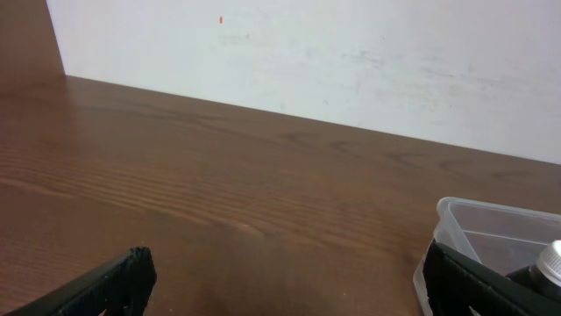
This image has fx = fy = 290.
Q: What's the camera depth reading for point (196, 297), in centimeters? A rough figure will do.
A: Around 25 cm
Q: What's the camera depth reading for the white wall at pixel (351, 53), in centimeters? A rough figure will do.
A: Around 53 cm
Q: What's the camera depth reading for point (180, 44), in centimeters? A rough figure will do.
A: Around 56 cm
Q: What's the camera depth reading for point (476, 172), in centimeters? A rough figure will do.
A: Around 53 cm
Q: What's the camera depth reading for point (7, 79), in centimeters? A rough figure will do.
A: Around 52 cm
Q: What's the camera depth reading for point (344, 176), in centimeters? A rough figure will do.
A: Around 45 cm
Q: From where this photo was taken, how far away is point (31, 54), in centimeters? A rough figure will do.
A: Around 55 cm
Q: Give the depth of point (450, 101) relative to the camera. Measure in centimeters. A rough figure will do.
A: Around 55 cm
